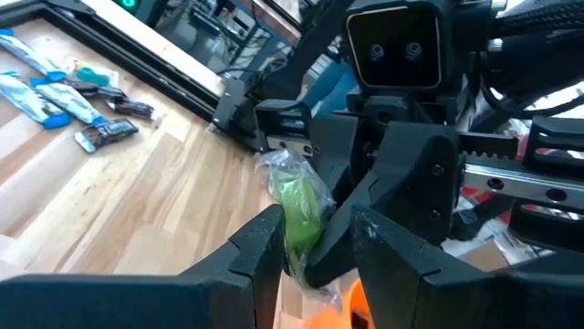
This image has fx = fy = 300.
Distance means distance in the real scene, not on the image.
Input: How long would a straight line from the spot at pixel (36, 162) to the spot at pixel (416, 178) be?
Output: Roughly 40.1 centimetres
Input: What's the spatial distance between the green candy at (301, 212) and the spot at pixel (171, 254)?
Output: Roughly 31.6 centimetres
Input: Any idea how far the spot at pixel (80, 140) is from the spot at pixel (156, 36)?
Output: Roughly 36.3 centimetres
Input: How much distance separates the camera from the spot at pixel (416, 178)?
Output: Roughly 13.1 centimetres
